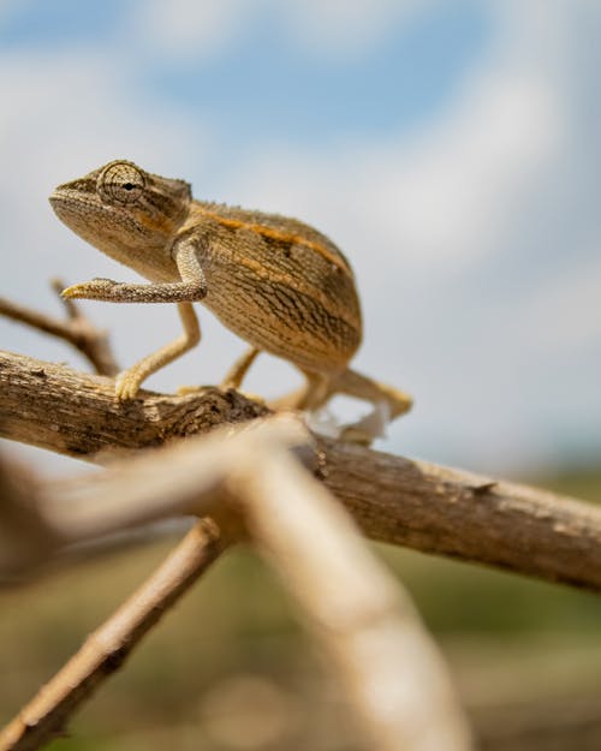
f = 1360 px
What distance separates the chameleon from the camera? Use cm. about 23.0 centimetres
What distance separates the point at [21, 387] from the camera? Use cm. about 19.9 centimetres
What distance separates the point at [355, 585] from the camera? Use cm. about 12.0 centimetres
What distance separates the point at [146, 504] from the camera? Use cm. about 12.7 centimetres
